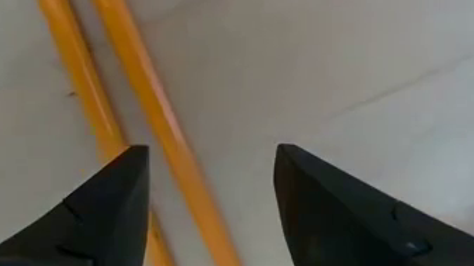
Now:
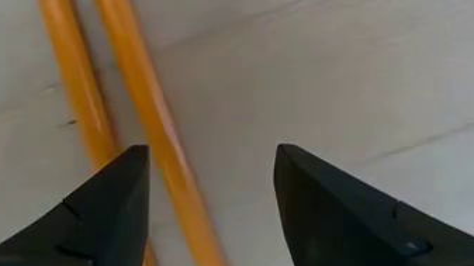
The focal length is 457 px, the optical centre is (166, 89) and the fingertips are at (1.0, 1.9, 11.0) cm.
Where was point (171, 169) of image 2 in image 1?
[166, 136]
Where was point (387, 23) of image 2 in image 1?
out of view
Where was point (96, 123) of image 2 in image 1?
[96, 101]
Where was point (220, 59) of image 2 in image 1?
[203, 28]
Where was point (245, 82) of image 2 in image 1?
[228, 47]
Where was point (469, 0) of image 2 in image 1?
out of view
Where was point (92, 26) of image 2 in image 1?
[82, 5]
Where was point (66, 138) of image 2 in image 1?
[68, 108]
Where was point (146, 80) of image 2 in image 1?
[137, 53]
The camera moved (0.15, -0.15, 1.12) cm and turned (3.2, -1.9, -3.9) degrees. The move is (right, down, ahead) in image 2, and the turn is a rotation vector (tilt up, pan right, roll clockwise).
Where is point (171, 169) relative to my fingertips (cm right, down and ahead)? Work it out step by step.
Same point in image 1: (166, 136)
Lens distortion: small, but there's too little parallax to triangulate reliably
Depth ~ 12.2 cm
Right of the camera = (x - centre x) * depth / focal length = (171 - 166) * 12.2 / 457 = 0.1 cm
Down from the camera = (y - centre y) * depth / focal length = (169 - 89) * 12.2 / 457 = 2.1 cm
From the fingertips = (right, down, depth) - fingertips = (0.1, 2.1, 12.2) - (1.0, 1.9, 11.0) = (-0.9, 0.2, 1.2) cm
Would closing now pinch that exact spot? maybe
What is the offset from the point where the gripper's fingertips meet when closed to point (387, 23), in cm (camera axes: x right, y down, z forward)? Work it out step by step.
Same point in image 1: out of view, so can't triangulate
Depth ~ 11.5 cm
Right of the camera = (x - centre x) * depth / focal length = (387 - 166) * 11.5 / 457 = 5.6 cm
Down from the camera = (y - centre y) * depth / focal length = (23 - 89) * 11.5 / 457 = -1.7 cm
From the fingertips = (right, down, depth) - fingertips = (5.6, -1.7, 11.5) - (1.0, 1.9, 11.0) = (4.6, -3.6, 0.5) cm
Would closing now pinch that exact spot? no
